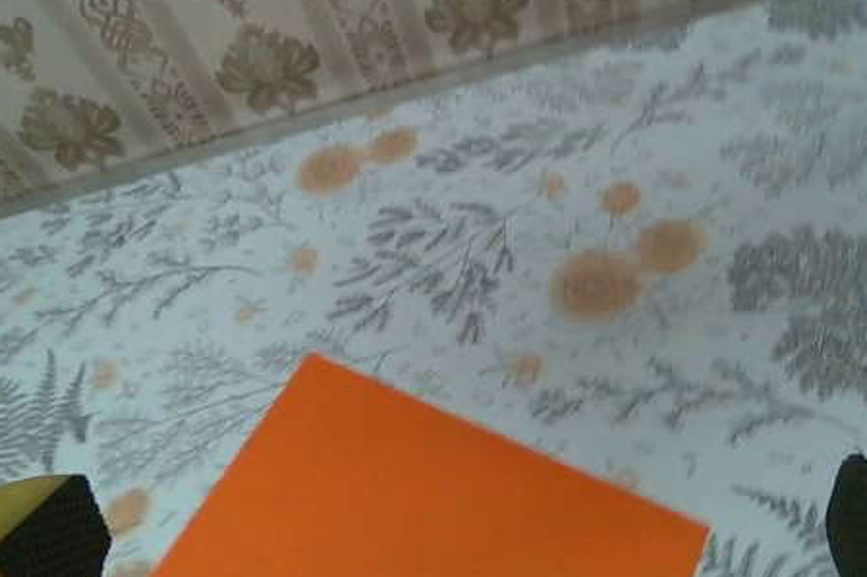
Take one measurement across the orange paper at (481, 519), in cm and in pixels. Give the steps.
True size ≈ 20.7 cm
Edges: (194, 519), (690, 519)
Size in pixels = 690 - 194 = 496 px
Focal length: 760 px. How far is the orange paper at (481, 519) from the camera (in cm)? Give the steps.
Depth = focal length × true size / size in pixels = 760 × 20.7 / 496 = 31.7 cm
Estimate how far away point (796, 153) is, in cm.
38.2
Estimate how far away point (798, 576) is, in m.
0.26
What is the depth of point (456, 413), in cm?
33.1
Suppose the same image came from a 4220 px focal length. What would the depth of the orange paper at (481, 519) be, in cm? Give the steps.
Depth = focal length × true size / size in pixels = 4220 × 20.7 / 496 = 176.1 cm
